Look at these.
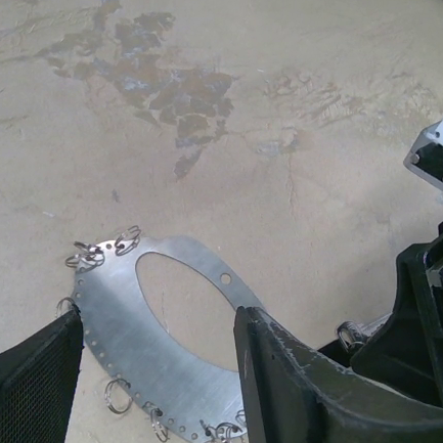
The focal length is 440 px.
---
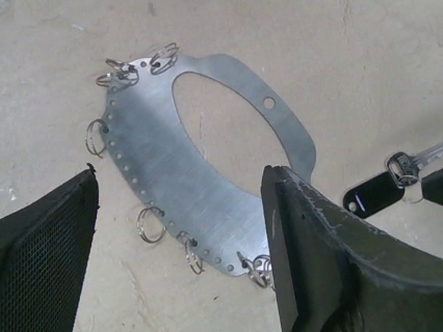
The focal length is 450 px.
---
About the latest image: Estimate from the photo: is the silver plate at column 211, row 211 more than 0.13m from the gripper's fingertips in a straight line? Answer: yes
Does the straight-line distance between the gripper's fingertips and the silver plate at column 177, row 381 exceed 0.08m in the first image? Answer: yes
